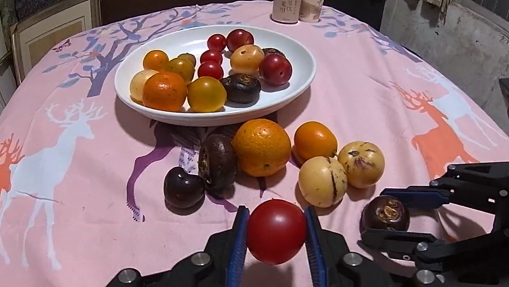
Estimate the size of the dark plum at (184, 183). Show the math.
True size ≈ 3.1 cm
Edges: (184, 169), (184, 211)
Size in pixels = 211 − 169 = 42 px
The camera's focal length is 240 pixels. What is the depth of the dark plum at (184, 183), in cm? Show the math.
Distance = focal length × true size ÷ size in pixels = 240 × 3.1 ÷ 42 = 17.7 cm
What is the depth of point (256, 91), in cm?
25.3
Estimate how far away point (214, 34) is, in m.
0.33
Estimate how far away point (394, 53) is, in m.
0.46
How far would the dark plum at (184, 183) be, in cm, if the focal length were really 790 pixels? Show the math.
Distance = focal length × true size ÷ size in pixels = 790 × 3.1 ÷ 42 = 58.3 cm
